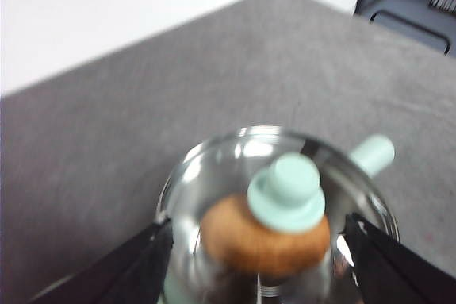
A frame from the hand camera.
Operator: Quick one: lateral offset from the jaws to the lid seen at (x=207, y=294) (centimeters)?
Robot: left: 3.1 cm
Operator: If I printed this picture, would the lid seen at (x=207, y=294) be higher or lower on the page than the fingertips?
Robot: lower
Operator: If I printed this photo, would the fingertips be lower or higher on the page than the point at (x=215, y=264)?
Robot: higher
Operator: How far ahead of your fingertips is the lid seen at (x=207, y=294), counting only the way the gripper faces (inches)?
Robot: 2.3 in
